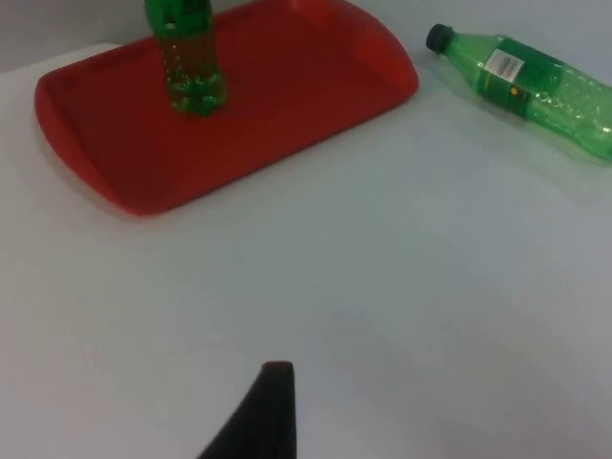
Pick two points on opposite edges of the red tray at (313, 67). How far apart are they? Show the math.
True span ≈ 37.3 cm
Edges: (62, 158), (393, 37)
Span in the image = sqrt((393 - 62)^2 + (158 - 37)^2) = 352 px
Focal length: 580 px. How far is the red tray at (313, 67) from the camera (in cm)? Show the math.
Distance = focal length * true span / span in the image = 580 * 37.3 / 352 = 61.5 cm
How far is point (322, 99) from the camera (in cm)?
62.9
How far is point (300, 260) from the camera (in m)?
0.49
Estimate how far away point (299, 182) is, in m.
0.55
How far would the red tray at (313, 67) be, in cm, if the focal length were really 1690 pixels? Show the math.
Distance = focal length * true span / span in the image = 1690 * 37.3 / 352 = 179.1 cm
